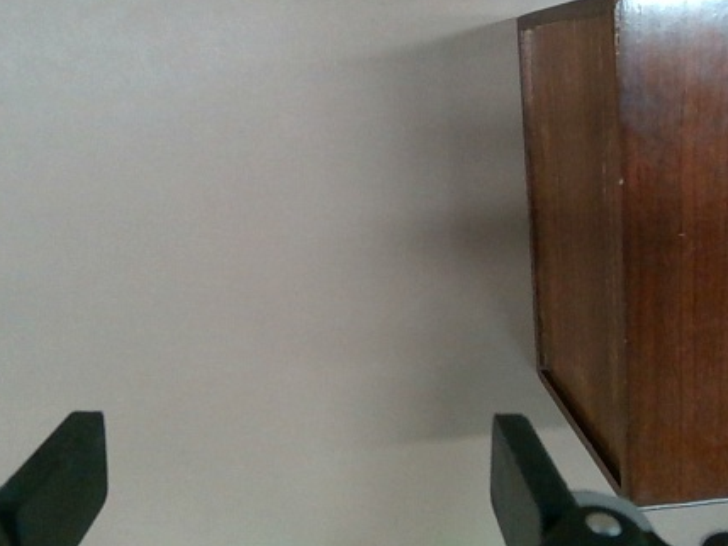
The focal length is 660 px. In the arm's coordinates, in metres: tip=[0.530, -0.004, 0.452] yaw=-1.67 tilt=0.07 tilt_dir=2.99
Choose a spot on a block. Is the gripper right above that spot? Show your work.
Block: pixel (701, 116)
Spot straight below the gripper: (330, 189)
Gap right in the image ≈ 0.229 m
Gap up in the image ≈ 0.071 m
Image right, in the arm's axes = (cos(yaw), sin(yaw)) = (cos(-1.67), sin(-1.67)) = (-0.099, -0.995)
Image up, in the arm's axes = (-sin(yaw), cos(yaw)) = (0.995, -0.099)
Move = gap right × image right + gap up × image up = 0.229 × (-0.099, -0.995) + 0.071 × (0.995, -0.099) = (0.048, -0.235) m
Target = tip + move = (0.530, -0.004) + (0.048, -0.235) = (0.578, -0.239) m
Length of the move = √(0.048² + (-0.235)²) = 0.240 m
Lined up (within 0.02 m)? 0.240 ≥ 0.02, so no
